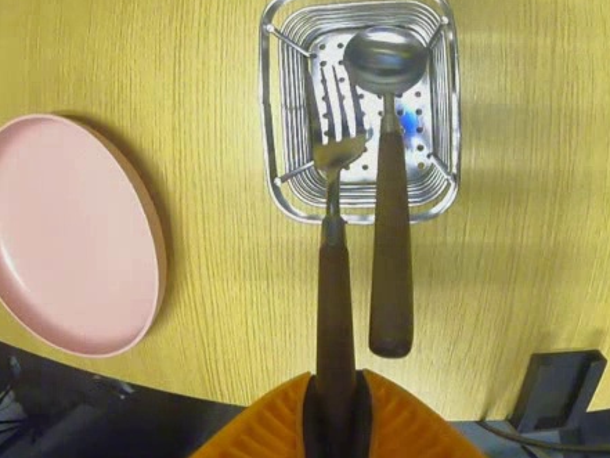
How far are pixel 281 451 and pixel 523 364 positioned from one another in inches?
9.69

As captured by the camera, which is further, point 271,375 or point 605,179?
point 271,375

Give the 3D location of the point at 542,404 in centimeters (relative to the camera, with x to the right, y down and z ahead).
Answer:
(16.5, 14.7, 26.8)

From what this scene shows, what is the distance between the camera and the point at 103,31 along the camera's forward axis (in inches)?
11.15

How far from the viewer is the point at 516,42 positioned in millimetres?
225

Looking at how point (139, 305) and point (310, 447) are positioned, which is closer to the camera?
point (310, 447)

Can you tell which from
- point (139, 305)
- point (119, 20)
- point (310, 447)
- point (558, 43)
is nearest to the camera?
point (310, 447)

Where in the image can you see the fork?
(332,266)

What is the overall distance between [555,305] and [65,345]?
0.383 m

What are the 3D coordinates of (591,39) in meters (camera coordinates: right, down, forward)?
(0.173, -0.131, 0.213)

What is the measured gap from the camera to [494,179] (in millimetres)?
252

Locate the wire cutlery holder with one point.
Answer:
(289, 140)

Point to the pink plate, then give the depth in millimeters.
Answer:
(67, 229), 332 millimeters

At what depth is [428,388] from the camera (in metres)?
0.300

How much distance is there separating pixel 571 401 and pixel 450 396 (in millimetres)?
92

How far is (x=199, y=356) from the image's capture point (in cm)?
34.2

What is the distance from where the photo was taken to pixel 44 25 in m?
0.291

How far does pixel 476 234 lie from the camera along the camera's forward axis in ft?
0.866

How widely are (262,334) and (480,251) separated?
0.550 ft

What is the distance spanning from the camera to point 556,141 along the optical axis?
0.237m

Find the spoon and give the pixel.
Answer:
(392, 235)
